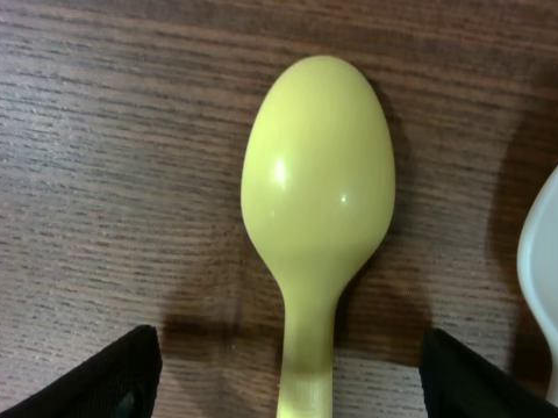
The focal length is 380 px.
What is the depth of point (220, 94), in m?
0.088
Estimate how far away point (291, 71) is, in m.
0.083
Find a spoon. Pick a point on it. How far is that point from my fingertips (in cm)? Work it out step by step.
Where the fingertips would meet: at (288, 346), depth ≈ 9.5 cm
Spoon: at (317, 178), depth ≈ 7.9 cm
Forward = object depth - fingertip depth = 7.9 - 9.5 = -1.6 cm
Right of the fingertips ≈ 0.6 cm
Down from the fingertips ≈ -4.1 cm
Straight-line distance = √(forward² + right² + down²) = √((-1.6)² + 0.6² + (-4.1)²) = 4.4 cm
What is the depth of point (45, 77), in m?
0.089
